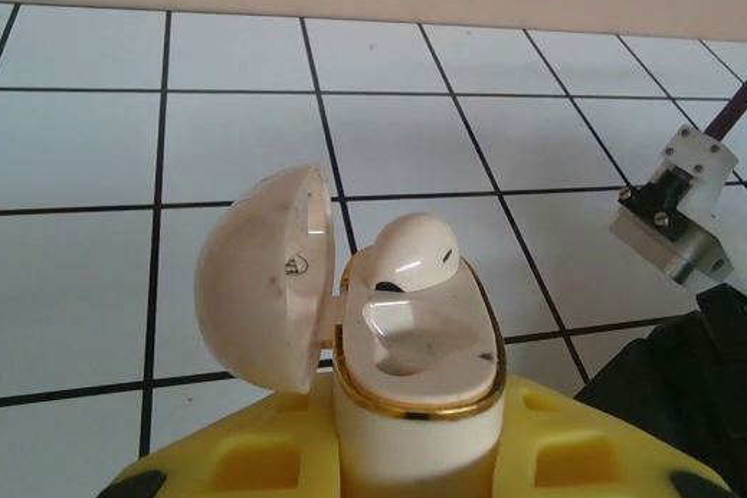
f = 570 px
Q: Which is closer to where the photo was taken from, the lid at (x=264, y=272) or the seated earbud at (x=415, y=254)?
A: The lid is the nearer one.
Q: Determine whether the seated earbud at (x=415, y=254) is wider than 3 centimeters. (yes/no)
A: No
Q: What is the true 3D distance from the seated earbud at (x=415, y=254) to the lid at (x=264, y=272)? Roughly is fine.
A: About 3 centimeters, straight-line.
